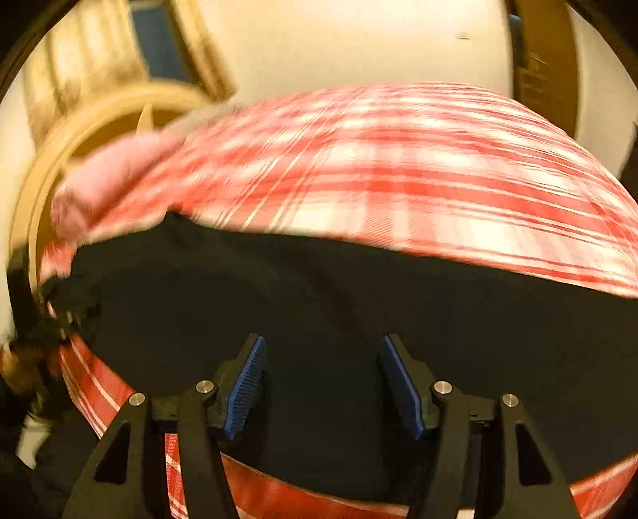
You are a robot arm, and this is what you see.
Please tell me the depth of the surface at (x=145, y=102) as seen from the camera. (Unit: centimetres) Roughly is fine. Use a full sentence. The distance between the lens and the surface at (x=145, y=102) is 78 centimetres.
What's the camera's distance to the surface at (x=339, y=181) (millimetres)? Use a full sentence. The camera sees the surface at (x=339, y=181) at a depth of 268 millimetres.
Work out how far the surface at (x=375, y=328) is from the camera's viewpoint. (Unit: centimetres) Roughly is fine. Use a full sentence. The distance from the camera to the surface at (x=375, y=328) is 14 centimetres.
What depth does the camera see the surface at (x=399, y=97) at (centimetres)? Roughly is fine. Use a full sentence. The surface at (x=399, y=97) is at a depth of 57 centimetres.
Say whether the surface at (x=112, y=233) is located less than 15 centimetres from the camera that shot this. no
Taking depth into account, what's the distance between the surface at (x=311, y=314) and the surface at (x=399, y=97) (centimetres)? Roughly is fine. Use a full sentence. The vector from the surface at (x=311, y=314) to the surface at (x=399, y=97) has a length of 74 centimetres.
